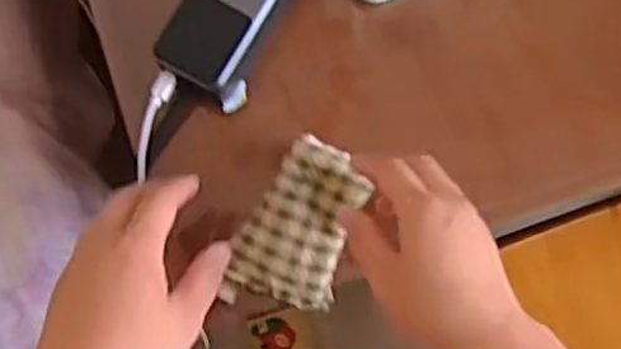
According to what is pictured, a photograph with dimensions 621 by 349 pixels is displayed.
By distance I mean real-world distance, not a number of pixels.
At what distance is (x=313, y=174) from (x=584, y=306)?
1.518ft

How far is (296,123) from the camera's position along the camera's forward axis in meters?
0.596

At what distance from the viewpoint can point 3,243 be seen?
0.875 m

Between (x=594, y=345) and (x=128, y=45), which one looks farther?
(x=594, y=345)

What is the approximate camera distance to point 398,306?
426 millimetres

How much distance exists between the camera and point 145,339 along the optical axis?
40.7cm

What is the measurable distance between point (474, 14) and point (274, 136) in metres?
0.176

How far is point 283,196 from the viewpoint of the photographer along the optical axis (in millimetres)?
562

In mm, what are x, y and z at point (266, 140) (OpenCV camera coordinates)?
(-31, -25, 596)

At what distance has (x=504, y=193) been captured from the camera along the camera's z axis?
0.605 m

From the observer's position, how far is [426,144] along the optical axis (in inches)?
23.40

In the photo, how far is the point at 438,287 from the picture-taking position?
417 mm

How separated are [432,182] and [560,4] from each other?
23.4cm

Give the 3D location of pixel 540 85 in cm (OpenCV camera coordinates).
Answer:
(17.4, -6.7, 60.2)

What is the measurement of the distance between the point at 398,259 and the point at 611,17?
311 mm

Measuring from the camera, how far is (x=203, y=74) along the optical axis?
56.2 centimetres

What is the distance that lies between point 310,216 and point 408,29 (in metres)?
0.160

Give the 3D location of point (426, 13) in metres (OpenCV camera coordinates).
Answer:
(0.087, -0.121, 0.603)

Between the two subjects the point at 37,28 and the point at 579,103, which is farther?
the point at 37,28

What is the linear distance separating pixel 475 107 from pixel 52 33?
546mm

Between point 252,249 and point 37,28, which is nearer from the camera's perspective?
point 252,249
